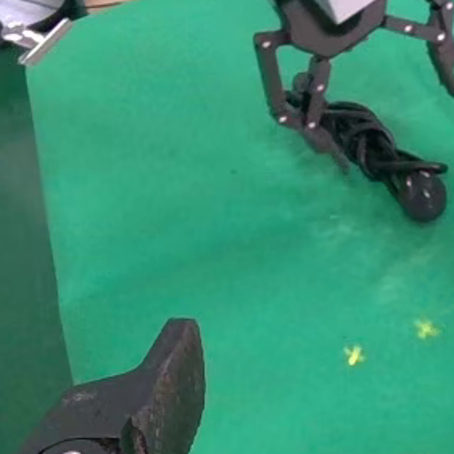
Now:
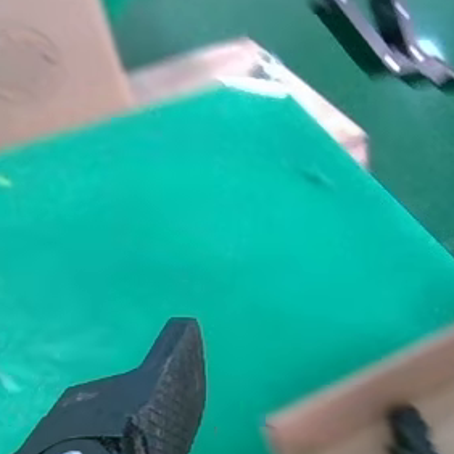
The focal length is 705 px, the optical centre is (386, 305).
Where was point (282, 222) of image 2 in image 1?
out of view
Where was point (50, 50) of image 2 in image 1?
out of view
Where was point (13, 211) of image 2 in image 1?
hidden
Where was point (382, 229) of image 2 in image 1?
out of view
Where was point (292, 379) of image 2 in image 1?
out of view
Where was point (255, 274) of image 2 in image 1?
out of view
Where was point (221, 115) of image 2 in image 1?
out of view
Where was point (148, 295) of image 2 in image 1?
[428, 72]
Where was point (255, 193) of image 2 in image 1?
out of view
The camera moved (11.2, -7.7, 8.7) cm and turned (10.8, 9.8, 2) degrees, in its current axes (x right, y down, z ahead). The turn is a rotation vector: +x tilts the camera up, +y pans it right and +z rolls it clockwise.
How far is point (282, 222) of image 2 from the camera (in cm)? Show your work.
Match in image 1: out of view, so can't triangulate
Estimated depth ≈ 61.6 cm
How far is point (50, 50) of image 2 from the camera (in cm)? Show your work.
Match in image 1: out of view, so can't triangulate
Estimated depth ≈ 131.2 cm
